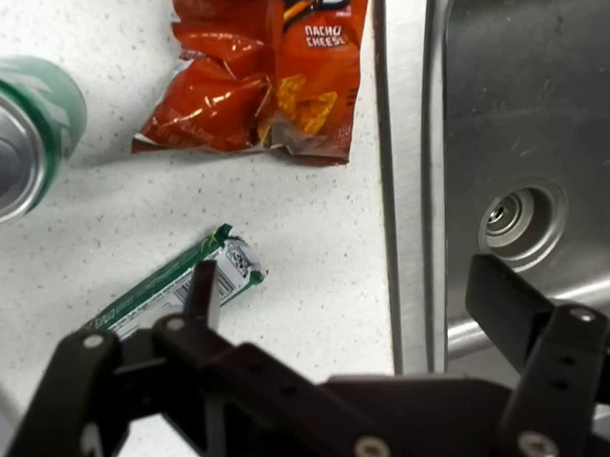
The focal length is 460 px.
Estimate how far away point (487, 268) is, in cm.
14.7
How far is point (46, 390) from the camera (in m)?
0.090
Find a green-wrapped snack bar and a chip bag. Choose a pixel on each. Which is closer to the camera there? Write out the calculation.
Green-wrapped snack bar: at (157, 296), depth ≈ 28.1 cm
Chip bag: at (259, 96), depth ≈ 21.2 cm
Comparison: 21.2 < 28.1
Answer: chip bag
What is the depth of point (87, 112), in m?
0.254
